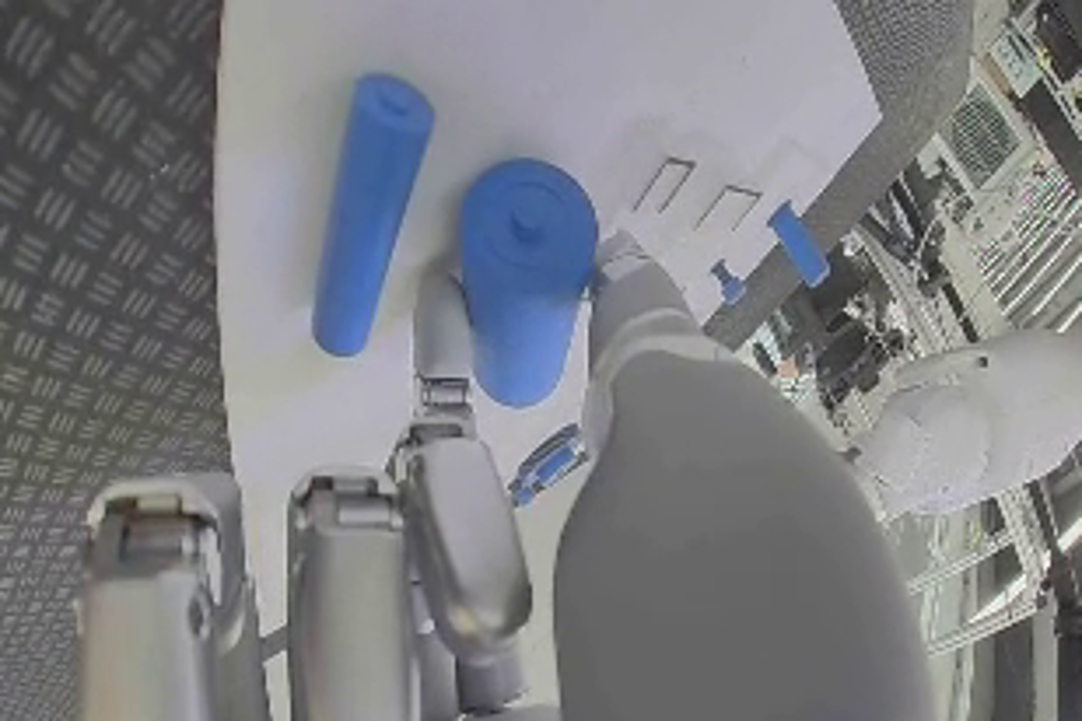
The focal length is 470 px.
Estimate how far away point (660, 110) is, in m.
0.12
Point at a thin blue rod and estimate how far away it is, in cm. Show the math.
Location: (369, 215)
Endpoints: (342, 356), (398, 78)
Size in the image = √((398 − 342)² + (356 − 78)²) = 284 px
Actual size ≈ 4.9 cm
Depth = focal length × actual size / size in the image = 470 × 4.9 / 284 = 8.1 cm
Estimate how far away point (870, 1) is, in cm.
13.8
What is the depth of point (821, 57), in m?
0.15
